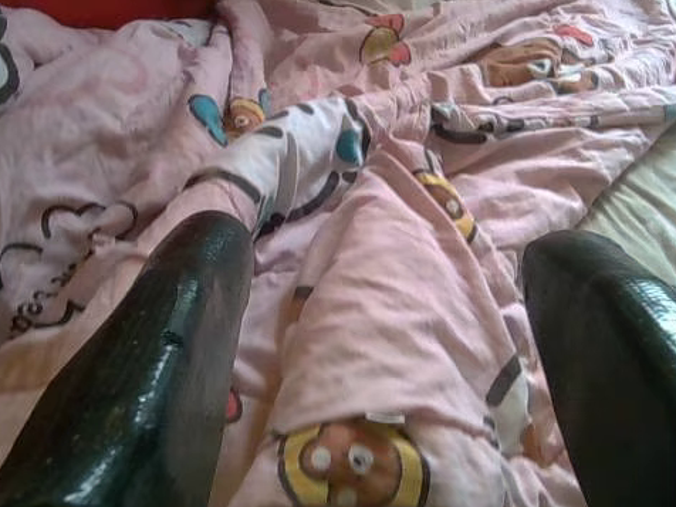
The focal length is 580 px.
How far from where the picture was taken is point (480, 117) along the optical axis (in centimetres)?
52.6

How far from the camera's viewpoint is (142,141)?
0.433 meters

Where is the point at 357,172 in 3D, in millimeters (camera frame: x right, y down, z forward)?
(15, -73, 509)

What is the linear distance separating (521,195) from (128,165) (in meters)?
0.321

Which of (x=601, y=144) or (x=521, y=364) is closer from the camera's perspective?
(x=521, y=364)

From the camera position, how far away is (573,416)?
3.32 inches

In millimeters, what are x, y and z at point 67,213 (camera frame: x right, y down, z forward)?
(-187, -28, 390)

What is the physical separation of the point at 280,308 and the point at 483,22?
53.9 cm

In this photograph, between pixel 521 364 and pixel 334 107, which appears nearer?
pixel 521 364

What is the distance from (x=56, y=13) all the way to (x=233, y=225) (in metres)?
0.533

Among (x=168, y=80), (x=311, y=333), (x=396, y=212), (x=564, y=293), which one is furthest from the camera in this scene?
(x=168, y=80)

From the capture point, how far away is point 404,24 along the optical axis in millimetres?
700

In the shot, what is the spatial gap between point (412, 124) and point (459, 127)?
0.062 metres

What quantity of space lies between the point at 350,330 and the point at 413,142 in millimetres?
199

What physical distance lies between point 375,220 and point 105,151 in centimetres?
20.5

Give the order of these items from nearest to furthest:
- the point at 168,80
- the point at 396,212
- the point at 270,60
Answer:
1. the point at 396,212
2. the point at 168,80
3. the point at 270,60

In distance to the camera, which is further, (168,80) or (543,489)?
(168,80)

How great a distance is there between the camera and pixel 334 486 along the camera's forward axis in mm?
283

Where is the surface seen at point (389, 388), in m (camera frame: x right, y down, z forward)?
(0.027, 0.072, 0.311)

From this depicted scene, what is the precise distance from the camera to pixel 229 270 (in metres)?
0.090

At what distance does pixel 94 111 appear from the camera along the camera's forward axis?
1.374 ft

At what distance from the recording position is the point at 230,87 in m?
0.519

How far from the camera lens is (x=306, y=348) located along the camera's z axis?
33.6cm
